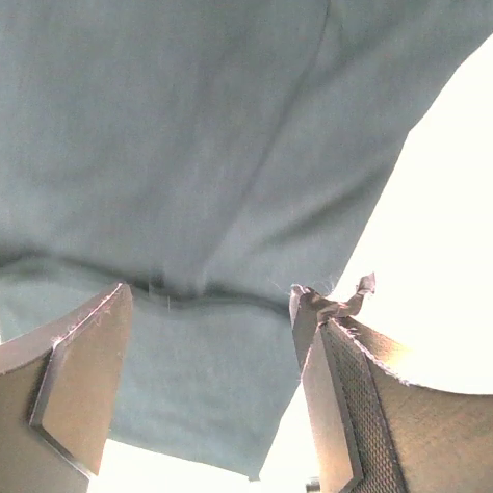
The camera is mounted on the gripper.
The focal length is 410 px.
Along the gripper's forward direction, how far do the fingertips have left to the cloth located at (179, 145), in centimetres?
11.1 cm in the pointing direction.
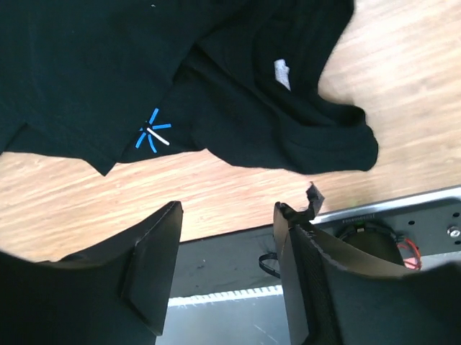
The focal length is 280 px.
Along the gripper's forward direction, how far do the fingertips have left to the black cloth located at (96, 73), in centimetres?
15.1 cm in the pointing direction.
